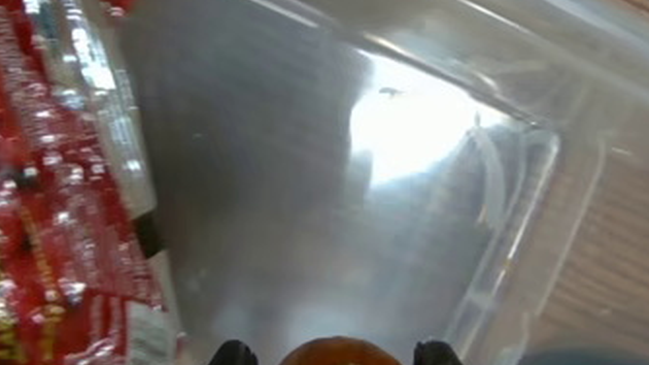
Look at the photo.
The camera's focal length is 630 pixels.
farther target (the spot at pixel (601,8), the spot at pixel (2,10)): the spot at pixel (601,8)
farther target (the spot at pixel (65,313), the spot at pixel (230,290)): the spot at pixel (230,290)
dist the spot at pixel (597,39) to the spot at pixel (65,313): 164 mm
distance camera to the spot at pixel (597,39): 183 mm
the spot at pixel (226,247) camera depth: 187 mm
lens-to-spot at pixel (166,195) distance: 182 mm
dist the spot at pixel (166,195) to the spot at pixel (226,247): 23 mm
